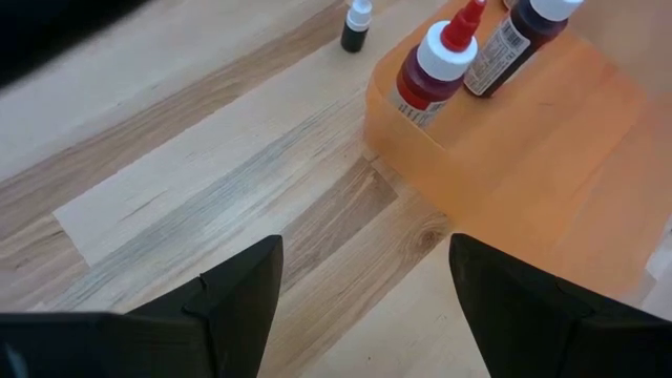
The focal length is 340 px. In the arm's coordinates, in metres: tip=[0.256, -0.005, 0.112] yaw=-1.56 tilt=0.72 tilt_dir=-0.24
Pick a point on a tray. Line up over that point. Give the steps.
Tray: at (504, 137)
Going straight down, the gripper lands at: (315, 283)
Offset right in the picture ≈ 0.151 m
Offset up in the picture ≈ 0.118 m
Picture right, in the arm's axes = (cos(yaw), sin(yaw)) = (cos(-1.56), sin(-1.56)) = (0.011, -1.000)
Picture up, in the arm's axes = (-sin(yaw), cos(yaw)) = (1.000, 0.011)
Move = offset right × picture right + offset up × picture up = 0.151 × (0.011, -1.000) + 0.118 × (1.000, 0.011) = (0.120, -0.150) m
Goal = tip + move = (0.256, -0.005) + (0.120, -0.150) = (0.376, -0.155) m
Length of the move = √(0.120² + (-0.150)²) = 0.192 m
Lined up to begin with (within 0.02 m)? 0.192 ≥ 0.02, so no
